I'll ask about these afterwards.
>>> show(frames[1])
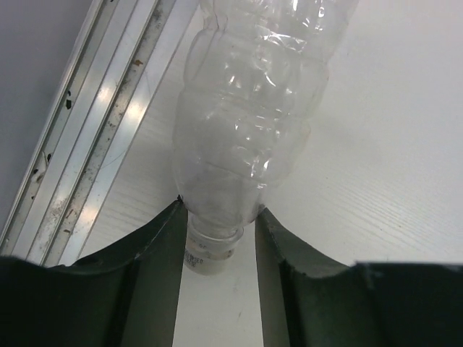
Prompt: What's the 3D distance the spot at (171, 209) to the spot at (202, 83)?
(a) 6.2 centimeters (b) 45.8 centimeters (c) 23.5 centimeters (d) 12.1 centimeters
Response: a

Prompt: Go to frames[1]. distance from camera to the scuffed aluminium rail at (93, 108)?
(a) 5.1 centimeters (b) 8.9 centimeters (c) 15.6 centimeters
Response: c

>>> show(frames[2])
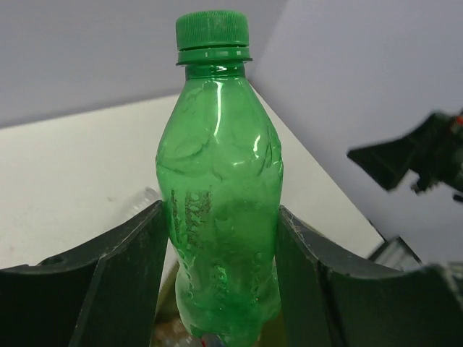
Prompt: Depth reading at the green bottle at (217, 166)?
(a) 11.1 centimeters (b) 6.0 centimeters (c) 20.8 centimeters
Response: a

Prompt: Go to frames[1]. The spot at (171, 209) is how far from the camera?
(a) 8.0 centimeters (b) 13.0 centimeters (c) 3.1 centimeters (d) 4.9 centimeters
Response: b

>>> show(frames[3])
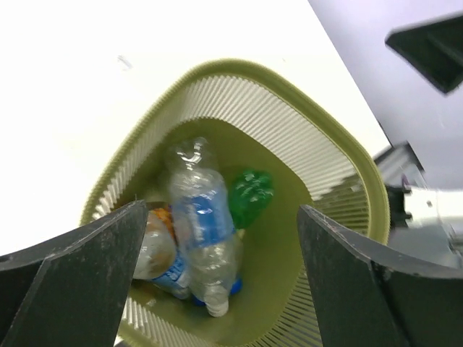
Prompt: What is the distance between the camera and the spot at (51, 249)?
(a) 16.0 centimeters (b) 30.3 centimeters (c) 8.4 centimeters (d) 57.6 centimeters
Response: c

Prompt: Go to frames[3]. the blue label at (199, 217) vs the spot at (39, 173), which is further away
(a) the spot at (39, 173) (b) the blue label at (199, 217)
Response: a

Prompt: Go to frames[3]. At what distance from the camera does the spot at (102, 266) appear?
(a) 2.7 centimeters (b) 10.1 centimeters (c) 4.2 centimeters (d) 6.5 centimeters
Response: b

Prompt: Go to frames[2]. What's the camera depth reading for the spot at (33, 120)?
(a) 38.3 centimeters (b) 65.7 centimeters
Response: b

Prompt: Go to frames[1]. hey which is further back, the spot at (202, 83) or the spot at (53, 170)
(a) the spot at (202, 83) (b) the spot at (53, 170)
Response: b

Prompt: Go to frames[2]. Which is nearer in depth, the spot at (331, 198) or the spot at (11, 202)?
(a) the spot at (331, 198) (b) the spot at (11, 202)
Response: b

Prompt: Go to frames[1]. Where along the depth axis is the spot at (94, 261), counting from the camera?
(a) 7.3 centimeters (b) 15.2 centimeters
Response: a

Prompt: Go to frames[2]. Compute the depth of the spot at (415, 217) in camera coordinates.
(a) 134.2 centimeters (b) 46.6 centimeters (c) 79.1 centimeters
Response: c

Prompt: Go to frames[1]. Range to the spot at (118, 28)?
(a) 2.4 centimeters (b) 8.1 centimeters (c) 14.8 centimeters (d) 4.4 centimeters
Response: c

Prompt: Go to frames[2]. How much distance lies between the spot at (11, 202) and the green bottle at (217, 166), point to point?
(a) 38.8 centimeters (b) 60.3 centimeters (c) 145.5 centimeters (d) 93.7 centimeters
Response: b

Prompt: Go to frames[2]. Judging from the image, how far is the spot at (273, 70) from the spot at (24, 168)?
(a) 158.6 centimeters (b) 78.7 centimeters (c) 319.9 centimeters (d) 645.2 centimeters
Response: b

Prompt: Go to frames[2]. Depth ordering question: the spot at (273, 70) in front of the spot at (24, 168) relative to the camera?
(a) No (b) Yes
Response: a

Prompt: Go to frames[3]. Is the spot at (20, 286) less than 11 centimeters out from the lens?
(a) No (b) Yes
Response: b

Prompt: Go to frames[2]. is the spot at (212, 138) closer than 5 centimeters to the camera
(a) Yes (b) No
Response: b

